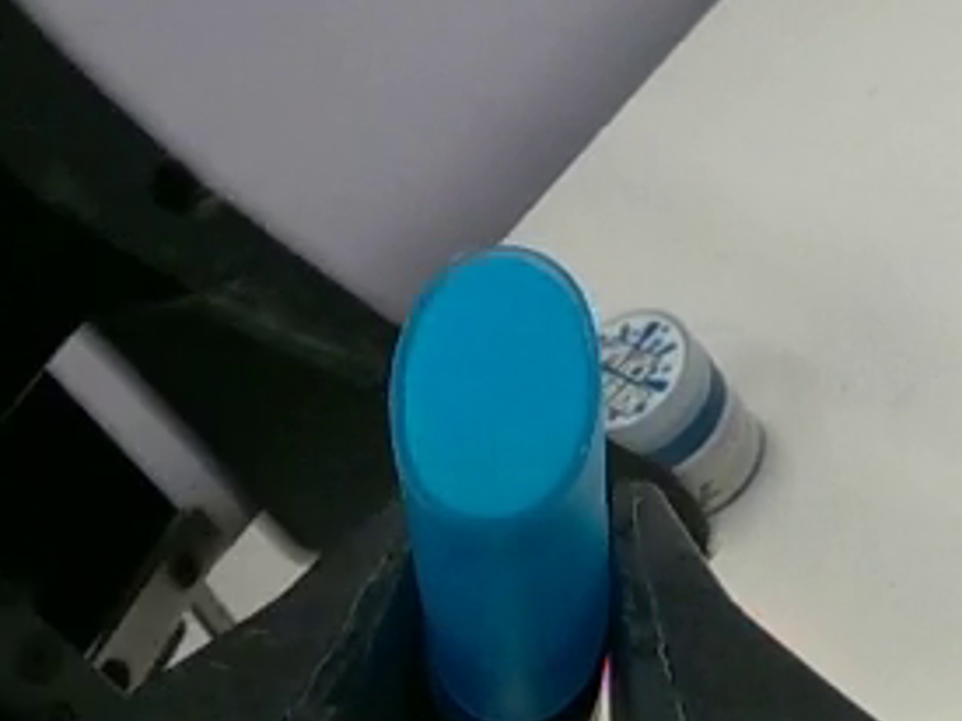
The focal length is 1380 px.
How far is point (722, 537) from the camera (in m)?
0.578
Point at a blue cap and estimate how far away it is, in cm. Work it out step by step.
Pixel: (494, 369)
Opposite edges: (405, 503), (603, 486)
Size in the image = √((603 - 405)² + (503 - 486)²) = 199 px
True size ≈ 1.4 cm
Depth = focal length · true size / size in the image = 1380 · 1.4 / 199 = 9.7 cm
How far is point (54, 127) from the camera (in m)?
0.174
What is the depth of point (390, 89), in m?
0.771
